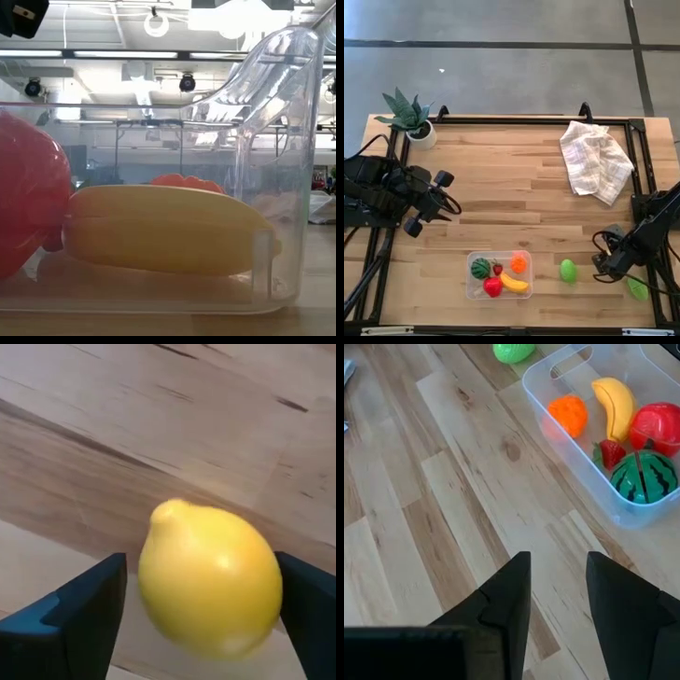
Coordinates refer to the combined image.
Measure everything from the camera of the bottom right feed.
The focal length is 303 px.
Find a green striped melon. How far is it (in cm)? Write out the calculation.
Position in the image: (645, 477)
Endpoints: (614, 487), (673, 467)
Size in the image = √((673 − 614)² + (487 − 467)²) = 62 px
Physical size ≈ 5.7 cm
Distance = focal length × physical size ÷ size in the image = 303 × 5.7 ÷ 62 = 27.9 cm
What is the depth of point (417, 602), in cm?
31.5
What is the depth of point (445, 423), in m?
0.41
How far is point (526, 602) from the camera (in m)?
0.09
